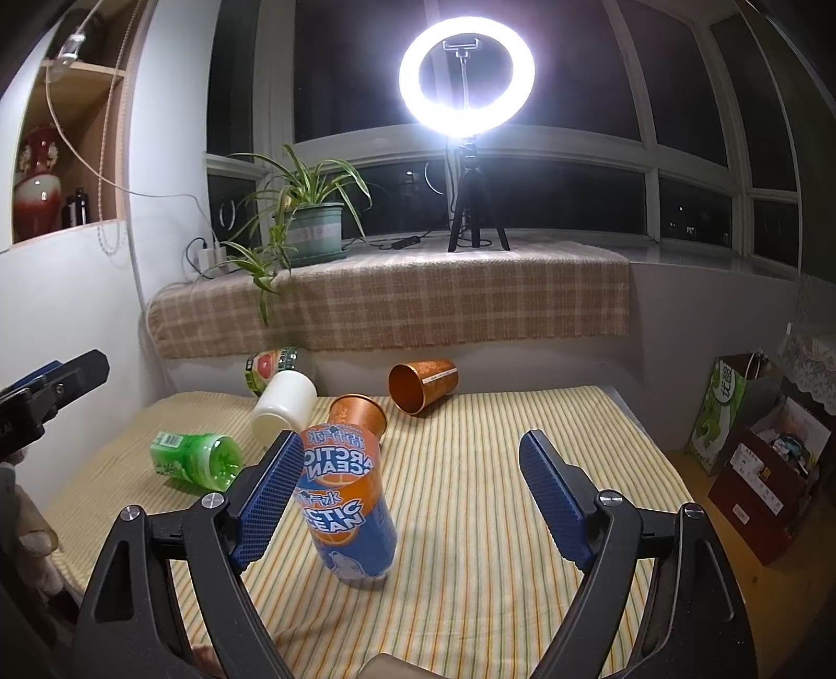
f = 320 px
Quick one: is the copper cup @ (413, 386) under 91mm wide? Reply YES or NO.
YES.
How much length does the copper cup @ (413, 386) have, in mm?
Approx. 97mm.
